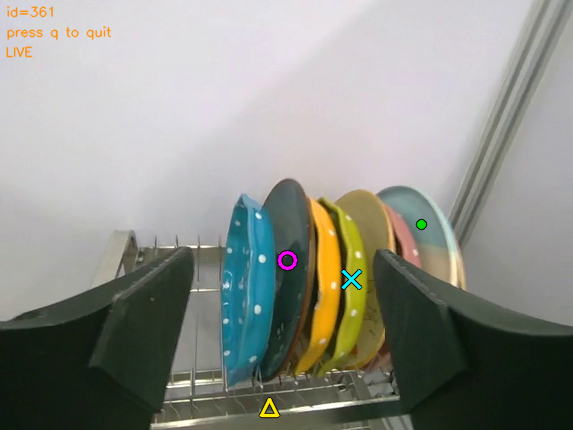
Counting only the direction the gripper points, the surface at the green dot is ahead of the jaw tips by 147 mm.
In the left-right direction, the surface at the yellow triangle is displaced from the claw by 15 mm left.
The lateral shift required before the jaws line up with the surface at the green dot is 142 mm right.
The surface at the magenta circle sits 201 mm from the gripper's fingertips.
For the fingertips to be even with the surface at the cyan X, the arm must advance 75 mm.
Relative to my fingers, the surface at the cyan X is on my right.
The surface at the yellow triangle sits 326 mm from the camera.
